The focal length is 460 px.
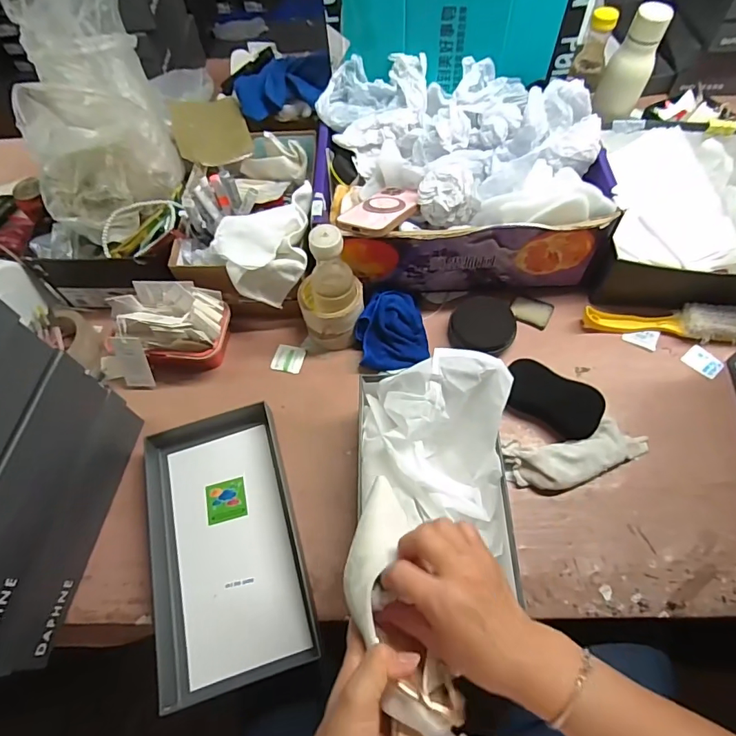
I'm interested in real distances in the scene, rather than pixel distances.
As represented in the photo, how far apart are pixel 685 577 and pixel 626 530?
0.228 feet

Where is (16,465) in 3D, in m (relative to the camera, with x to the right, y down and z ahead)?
(-0.335, 0.093, 0.438)

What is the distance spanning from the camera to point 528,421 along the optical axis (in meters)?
0.610

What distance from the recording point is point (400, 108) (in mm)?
669

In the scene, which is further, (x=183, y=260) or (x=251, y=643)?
(x=183, y=260)

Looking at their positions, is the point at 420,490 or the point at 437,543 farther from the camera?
the point at 420,490

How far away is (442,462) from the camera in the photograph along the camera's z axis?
0.560m

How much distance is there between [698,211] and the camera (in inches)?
27.56

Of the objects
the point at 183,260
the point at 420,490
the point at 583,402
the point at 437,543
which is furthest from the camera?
the point at 183,260

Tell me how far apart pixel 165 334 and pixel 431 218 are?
397 millimetres

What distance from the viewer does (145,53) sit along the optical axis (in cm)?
80.8

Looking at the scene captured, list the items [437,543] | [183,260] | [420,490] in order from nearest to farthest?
[437,543] → [420,490] → [183,260]

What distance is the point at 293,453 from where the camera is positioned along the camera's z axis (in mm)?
599

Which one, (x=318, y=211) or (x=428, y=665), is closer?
(x=428, y=665)

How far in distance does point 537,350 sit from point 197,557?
20.48 inches

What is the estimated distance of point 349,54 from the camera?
0.681 m

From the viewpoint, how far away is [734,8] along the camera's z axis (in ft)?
2.504

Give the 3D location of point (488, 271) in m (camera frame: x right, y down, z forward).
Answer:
(0.176, -0.141, 0.671)

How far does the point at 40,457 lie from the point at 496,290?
618 mm

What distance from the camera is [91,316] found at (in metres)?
0.726

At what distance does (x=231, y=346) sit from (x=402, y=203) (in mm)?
329

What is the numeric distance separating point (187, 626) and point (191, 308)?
1.264 feet

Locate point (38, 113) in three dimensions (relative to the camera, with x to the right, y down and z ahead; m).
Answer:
(-0.444, -0.343, 0.619)
